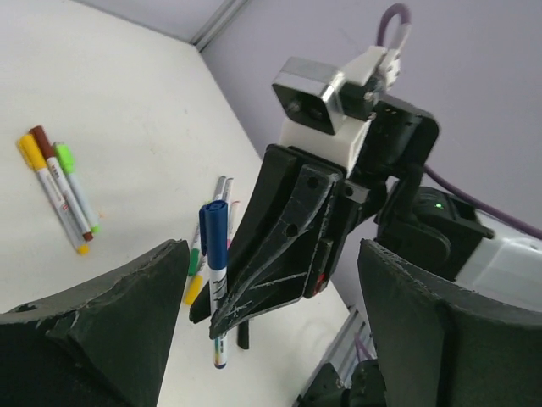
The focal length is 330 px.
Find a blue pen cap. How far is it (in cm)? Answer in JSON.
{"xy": [213, 214], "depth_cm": 16.5}
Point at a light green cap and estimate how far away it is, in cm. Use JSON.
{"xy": [64, 157], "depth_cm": 36.4}
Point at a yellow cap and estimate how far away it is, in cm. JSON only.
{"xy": [27, 144], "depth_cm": 34.2}
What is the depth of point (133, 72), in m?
0.550
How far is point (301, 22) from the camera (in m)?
0.695
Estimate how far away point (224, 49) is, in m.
0.786
